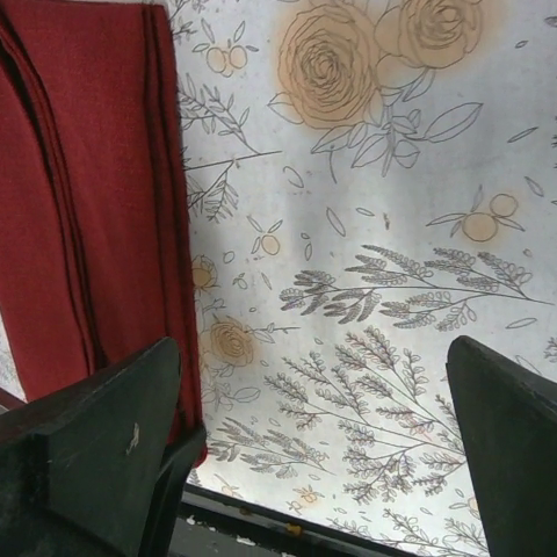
sideways offset the red cloth @ (45, 78) vs gripper
Measure in cm. Round it.
Roughly 12 centimeters left for the red cloth @ (45, 78).
What forward advance puts the fingertips level with the red cloth @ (45, 78) in cm? Round it.
I'd say 14 centimeters.
